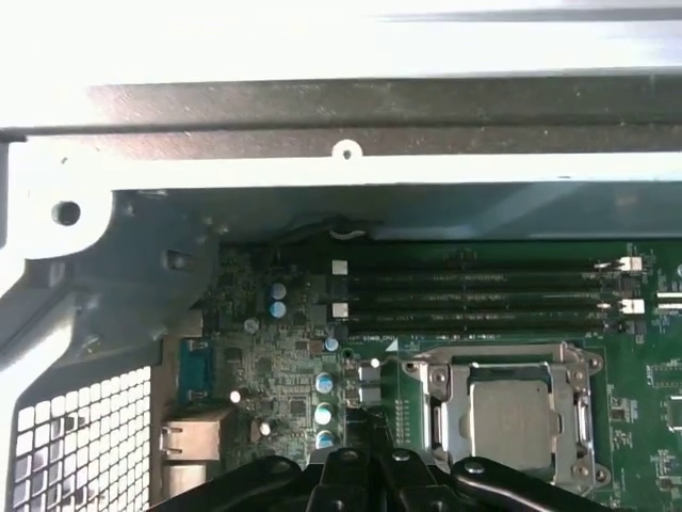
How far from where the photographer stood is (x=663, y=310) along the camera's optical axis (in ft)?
0.714

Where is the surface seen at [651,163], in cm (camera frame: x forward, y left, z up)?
(7.3, -5.4, 1.7)

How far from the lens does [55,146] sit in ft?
0.241

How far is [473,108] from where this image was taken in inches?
2.84

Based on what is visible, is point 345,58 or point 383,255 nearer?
point 345,58

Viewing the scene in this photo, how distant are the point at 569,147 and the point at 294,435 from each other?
188 mm

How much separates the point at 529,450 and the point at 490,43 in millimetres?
196

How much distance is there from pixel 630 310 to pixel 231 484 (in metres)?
0.196

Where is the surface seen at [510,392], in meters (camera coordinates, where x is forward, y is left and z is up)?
(0.206, -0.083, -0.064)

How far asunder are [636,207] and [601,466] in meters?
0.136

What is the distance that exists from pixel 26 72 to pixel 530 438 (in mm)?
231

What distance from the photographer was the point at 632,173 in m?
0.073

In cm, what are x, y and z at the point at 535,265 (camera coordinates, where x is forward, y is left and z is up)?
(21.9, -10.1, -0.2)

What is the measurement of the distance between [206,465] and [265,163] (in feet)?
0.538

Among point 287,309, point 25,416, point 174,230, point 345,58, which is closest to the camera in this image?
point 345,58

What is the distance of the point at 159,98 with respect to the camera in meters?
0.072

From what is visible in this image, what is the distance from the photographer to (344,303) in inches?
7.86

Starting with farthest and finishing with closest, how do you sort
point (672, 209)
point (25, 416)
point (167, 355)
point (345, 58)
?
point (167, 355)
point (672, 209)
point (25, 416)
point (345, 58)

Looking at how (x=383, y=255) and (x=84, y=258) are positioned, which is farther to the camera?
(x=383, y=255)

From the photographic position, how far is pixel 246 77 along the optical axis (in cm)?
7.2

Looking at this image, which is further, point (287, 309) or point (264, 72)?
point (287, 309)

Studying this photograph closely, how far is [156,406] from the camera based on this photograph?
18.3cm

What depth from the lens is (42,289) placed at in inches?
3.21
